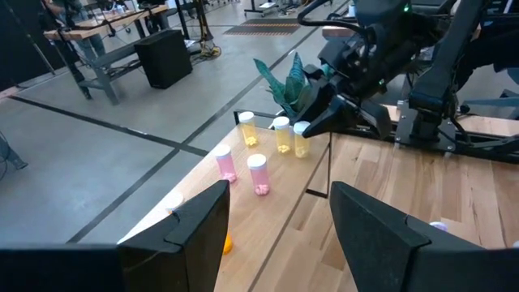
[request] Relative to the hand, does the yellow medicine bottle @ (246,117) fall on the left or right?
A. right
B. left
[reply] B
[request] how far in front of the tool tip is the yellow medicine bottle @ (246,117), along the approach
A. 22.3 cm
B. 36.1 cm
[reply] B
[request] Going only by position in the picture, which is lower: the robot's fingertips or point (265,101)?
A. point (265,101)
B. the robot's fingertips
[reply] B
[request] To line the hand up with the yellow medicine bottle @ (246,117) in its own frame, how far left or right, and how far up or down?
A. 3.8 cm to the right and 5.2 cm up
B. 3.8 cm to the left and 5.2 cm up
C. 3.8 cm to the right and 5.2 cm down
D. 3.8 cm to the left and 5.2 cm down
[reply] D
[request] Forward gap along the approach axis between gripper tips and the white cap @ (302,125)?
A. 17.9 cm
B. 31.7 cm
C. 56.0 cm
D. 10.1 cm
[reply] B
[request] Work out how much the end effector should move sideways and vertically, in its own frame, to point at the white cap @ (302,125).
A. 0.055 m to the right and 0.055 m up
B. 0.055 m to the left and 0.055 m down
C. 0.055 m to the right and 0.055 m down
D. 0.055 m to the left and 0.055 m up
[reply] C
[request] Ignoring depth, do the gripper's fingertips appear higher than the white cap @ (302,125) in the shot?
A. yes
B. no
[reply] B
